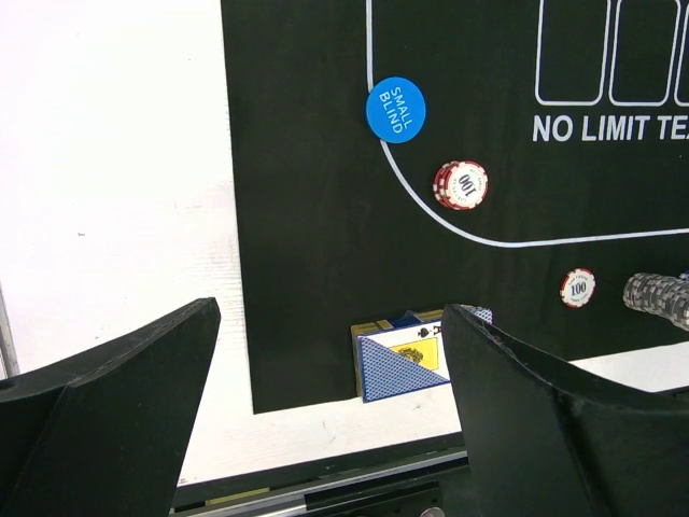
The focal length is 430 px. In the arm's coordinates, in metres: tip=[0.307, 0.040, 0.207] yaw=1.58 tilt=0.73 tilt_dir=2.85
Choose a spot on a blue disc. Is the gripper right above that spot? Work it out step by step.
Blue disc: pixel (395, 105)
Where the gripper would land: (276, 238)
Gap right in the image ~ 0.096 m
Gap up in the image ~ 0.104 m
Image right, in the arm's axes = (cos(yaw), sin(yaw)) = (cos(1.58), sin(1.58)) = (-0.009, 1.000)
Image up, in the arm's axes = (-sin(yaw), cos(yaw)) = (-1.000, -0.009)
Move = gap right * image right + gap up * image up = 0.096 * (-0.009, 1.000) + 0.104 * (-1.000, -0.009) = (-0.105, 0.095) m
Target = tip + move = (0.307, 0.040) + (-0.105, 0.095) = (0.202, 0.135) m
Distance to move = sqrt((-0.105)**2 + 0.095**2) = 0.142 m
Lined up (within 0.02 m)? 0.142 >= 0.02, so no
